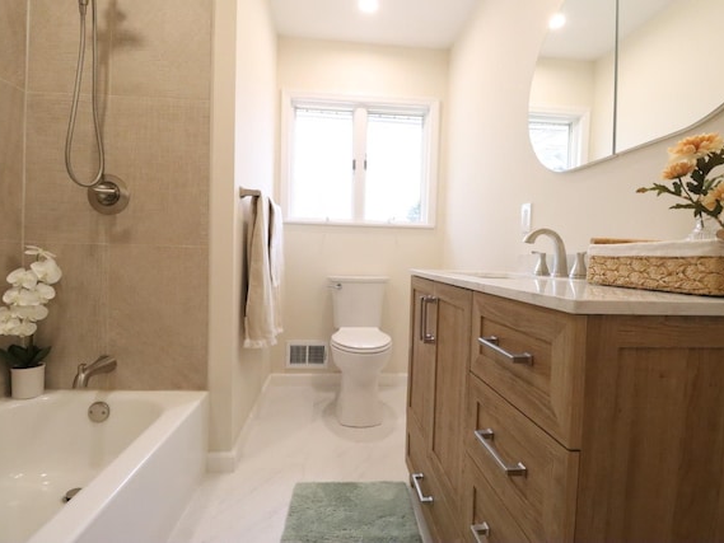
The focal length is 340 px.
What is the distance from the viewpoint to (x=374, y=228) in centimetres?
246

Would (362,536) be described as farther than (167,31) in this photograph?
No

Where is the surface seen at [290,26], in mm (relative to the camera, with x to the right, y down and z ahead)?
(-467, -1613, 2261)

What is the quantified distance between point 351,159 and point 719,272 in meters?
2.24

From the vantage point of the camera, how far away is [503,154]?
1681mm

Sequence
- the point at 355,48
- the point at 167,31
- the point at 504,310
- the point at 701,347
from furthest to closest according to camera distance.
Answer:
the point at 355,48, the point at 167,31, the point at 504,310, the point at 701,347

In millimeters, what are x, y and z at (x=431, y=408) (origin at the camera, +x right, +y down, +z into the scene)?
(225, 441, 1104)

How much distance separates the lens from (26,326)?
1222 mm

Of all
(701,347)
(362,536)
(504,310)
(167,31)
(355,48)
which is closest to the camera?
(701,347)

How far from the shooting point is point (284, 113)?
2399mm

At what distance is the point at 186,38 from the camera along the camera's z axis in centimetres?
140

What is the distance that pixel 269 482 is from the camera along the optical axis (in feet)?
4.70

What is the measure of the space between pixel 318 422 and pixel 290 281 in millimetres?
950

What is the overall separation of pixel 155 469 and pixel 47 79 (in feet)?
5.00

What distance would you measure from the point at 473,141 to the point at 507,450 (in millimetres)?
1797

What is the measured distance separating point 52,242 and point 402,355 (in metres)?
2.05

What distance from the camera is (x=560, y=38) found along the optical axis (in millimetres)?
1263

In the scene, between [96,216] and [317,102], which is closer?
[96,216]

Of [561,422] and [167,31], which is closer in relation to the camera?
[561,422]

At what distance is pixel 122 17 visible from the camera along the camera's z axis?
1384 mm

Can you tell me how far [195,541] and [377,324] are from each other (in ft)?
4.82

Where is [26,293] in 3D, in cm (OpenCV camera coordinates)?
(-119, 8, 122)

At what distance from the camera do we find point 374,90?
2.44 metres
